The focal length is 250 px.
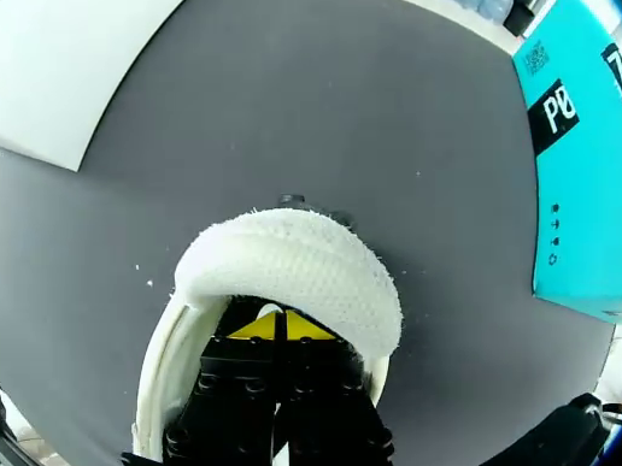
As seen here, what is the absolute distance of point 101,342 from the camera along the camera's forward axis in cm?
13.3

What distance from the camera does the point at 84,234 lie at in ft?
0.466

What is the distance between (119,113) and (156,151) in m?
0.067

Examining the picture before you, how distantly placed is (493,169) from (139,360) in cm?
30.3

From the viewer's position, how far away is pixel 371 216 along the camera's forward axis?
153 millimetres

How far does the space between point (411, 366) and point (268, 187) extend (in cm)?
14.9

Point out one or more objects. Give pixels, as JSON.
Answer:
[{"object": "carton", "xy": [600, 165]}, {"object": "padded heel collar", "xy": [287, 269]}]

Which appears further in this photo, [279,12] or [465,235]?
[279,12]

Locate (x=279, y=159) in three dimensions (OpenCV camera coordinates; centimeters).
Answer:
(-2.0, -4.6, 15.5)

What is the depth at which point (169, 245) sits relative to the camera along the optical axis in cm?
14.5

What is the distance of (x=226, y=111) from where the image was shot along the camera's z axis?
0.159 m

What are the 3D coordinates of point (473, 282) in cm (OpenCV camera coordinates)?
(11.4, 3.5, 15.1)

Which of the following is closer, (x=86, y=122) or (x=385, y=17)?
(x=86, y=122)

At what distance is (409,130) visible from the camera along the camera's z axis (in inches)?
6.39

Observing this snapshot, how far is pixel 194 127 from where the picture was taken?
0.156 meters

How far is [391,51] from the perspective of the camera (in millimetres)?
173

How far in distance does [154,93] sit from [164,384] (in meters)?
0.209
